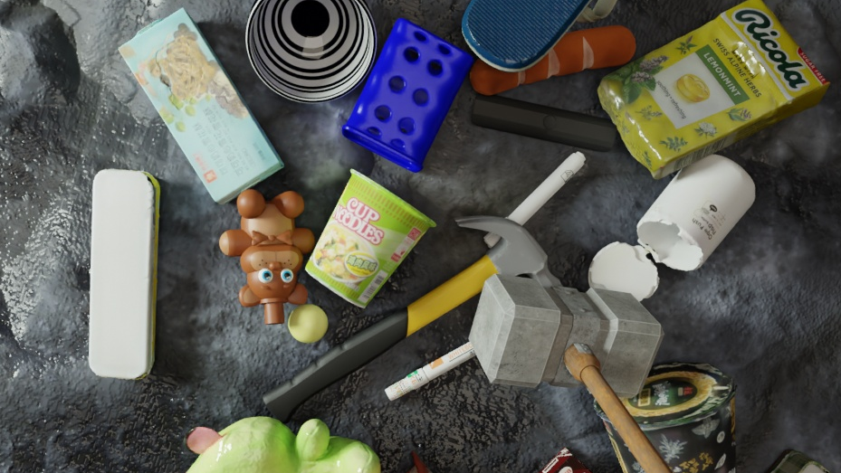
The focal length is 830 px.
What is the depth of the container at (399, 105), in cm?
79.7
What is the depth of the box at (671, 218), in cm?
83.5
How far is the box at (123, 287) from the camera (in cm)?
83.1
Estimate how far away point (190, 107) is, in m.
0.780
